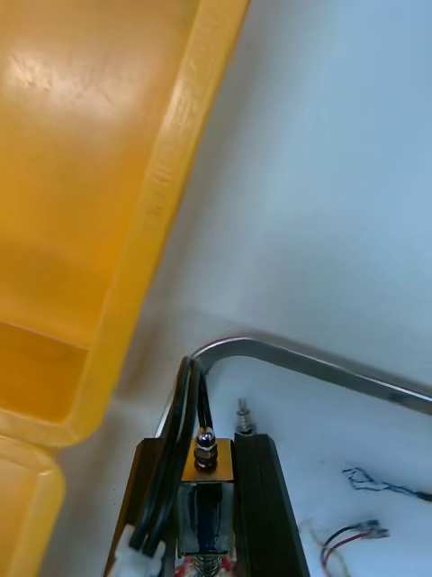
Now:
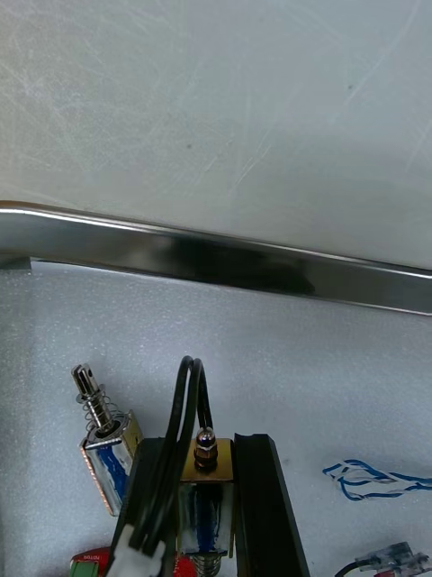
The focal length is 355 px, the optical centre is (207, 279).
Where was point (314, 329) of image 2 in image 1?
[353, 398]
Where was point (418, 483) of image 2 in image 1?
[389, 486]
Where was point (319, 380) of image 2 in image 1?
[350, 423]
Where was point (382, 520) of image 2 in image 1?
[368, 504]
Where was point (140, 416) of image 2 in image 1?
[259, 427]
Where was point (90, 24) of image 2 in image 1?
[286, 256]
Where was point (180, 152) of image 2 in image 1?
[310, 311]
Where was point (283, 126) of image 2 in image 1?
[358, 307]
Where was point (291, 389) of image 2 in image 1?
[335, 425]
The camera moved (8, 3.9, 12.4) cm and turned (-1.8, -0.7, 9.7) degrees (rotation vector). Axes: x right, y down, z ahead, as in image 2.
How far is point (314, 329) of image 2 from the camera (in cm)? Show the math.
Same point in image 1: (353, 398)
Lens distortion: small
Corrected for the turn = (353, 398) rotated by (1.8, 0.7, -9.7) degrees = (374, 360)
Disparity in x = 374 - 314 = 60 px
Pixels from centre = 374 - 207 = 167 px
Depth = (focal length * move right - pixels from centre * move ahead) / disparity = (355 * 8 - 167 * 12.4) / 60 = (2840 - 2070.8) / 60 = 769.2 / 60 = 12.8 cm
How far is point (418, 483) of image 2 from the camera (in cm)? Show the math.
Same point in image 1: (389, 486)
Lens distortion: small
Corrected for the turn = (389, 486) rotated by (1.8, 0.7, -9.7) degrees = (423, 439)
Disparity in y = 439 - 483 = -44 px
Pixels from centre = 439 - 279 = 160 px
Depth = (focal length * move down - pixels from centre * move ahead) / disparity = (355 * 3.9 - 160 * 12.4) / (-44) = (1384.5 - 1984) / (-44) = -599.5 / (-44) = 13.6 cm
